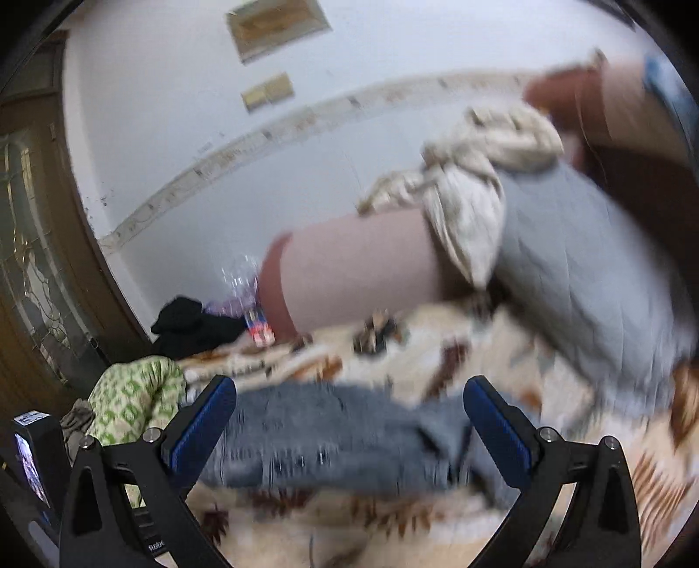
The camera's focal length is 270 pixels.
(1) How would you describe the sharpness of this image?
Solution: The image is rather soft and blurry.
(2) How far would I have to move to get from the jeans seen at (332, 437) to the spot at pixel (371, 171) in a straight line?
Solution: 73.7 cm.
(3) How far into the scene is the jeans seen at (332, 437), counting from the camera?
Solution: 35.0 cm.
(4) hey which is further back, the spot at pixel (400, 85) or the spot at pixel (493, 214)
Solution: The spot at pixel (400, 85).
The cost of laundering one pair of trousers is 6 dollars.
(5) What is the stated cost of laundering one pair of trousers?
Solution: The stated cost of laundering one pair of trousers is 6 dollars.
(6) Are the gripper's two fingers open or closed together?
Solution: The gripper's two fingers are open, with a gap between them.
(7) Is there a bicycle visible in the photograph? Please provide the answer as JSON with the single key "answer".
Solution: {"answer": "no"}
